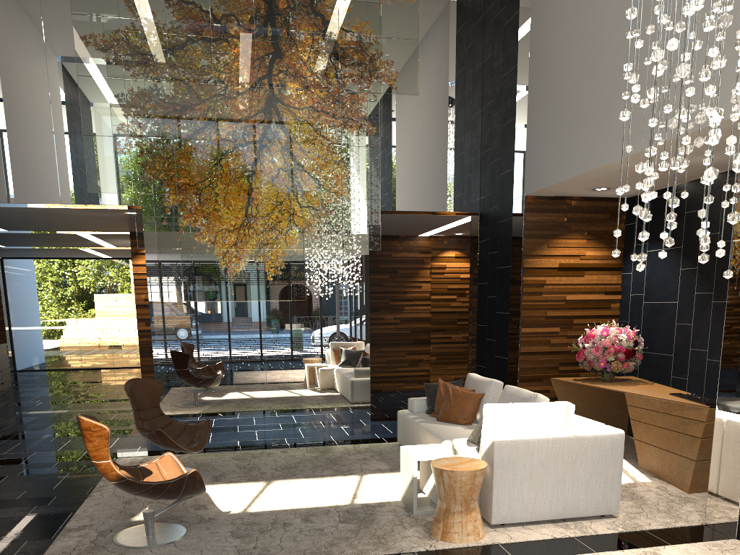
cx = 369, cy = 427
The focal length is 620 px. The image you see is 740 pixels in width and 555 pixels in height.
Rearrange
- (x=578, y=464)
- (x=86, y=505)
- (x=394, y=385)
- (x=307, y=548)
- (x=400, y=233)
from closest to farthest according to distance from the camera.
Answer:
(x=307, y=548)
(x=578, y=464)
(x=86, y=505)
(x=400, y=233)
(x=394, y=385)

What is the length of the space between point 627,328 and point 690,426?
7.99 feet

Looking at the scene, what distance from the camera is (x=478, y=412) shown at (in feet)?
20.4

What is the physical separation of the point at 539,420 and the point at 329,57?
485 cm

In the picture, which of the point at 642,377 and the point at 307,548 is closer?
the point at 307,548

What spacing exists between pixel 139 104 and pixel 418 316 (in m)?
6.12

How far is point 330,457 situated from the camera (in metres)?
6.66

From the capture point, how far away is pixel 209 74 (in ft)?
21.6

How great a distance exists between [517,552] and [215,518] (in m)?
2.26

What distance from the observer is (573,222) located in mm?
7268

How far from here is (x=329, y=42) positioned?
6.78m

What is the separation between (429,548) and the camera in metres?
4.17

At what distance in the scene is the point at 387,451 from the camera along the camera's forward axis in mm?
6887

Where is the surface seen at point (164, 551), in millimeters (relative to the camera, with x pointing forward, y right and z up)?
(4151, -1370, -830)

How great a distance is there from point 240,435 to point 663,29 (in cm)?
586

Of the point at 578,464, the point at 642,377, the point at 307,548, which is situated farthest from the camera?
the point at 642,377

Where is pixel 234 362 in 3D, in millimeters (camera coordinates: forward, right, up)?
(8112, -1764, 843)

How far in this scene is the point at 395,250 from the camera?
36.6 ft

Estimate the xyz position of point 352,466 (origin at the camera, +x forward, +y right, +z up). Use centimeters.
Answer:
(627, -18, -39)

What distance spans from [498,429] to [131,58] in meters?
5.43

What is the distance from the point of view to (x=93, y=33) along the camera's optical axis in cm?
631

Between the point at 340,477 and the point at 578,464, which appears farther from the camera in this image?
the point at 340,477

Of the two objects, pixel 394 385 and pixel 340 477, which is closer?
pixel 340 477
